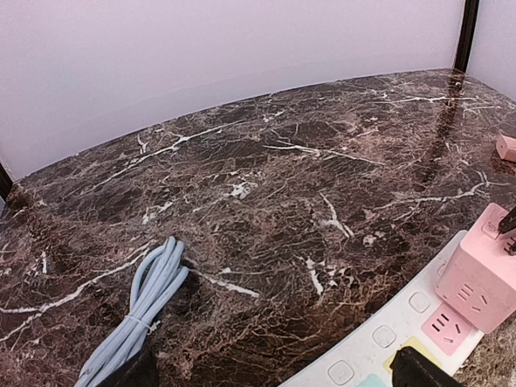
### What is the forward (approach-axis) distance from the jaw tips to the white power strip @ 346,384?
0.048m forward.

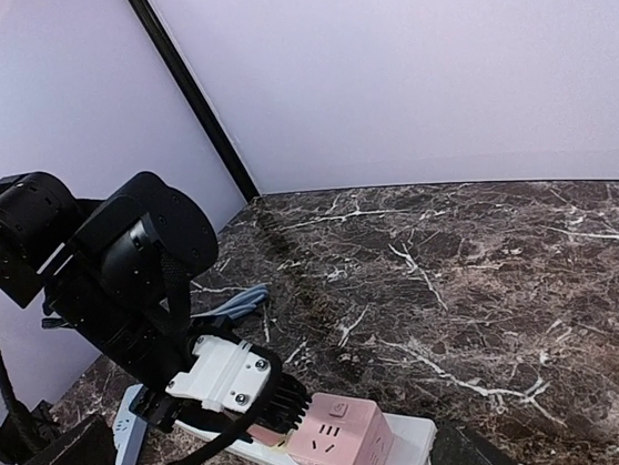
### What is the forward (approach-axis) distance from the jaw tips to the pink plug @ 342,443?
0.103m forward.

